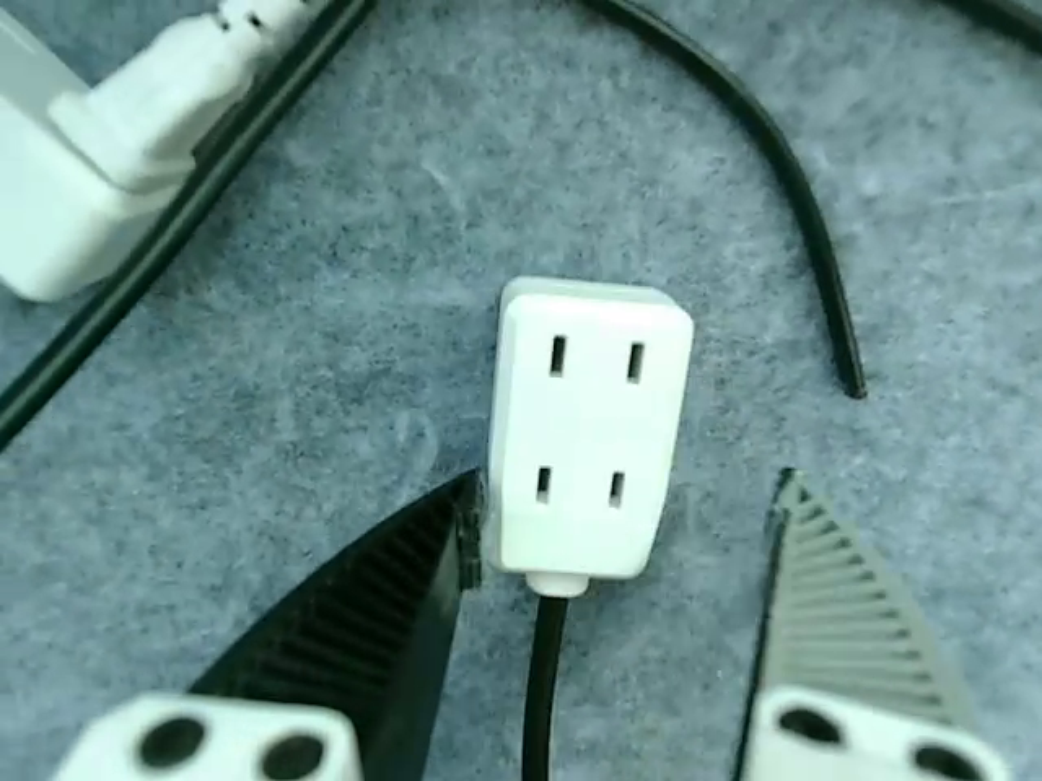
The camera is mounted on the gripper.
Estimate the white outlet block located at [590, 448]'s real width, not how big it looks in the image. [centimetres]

2.9 cm

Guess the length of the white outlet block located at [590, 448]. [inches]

2.0 in

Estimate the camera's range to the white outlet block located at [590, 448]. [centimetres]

11.4 cm

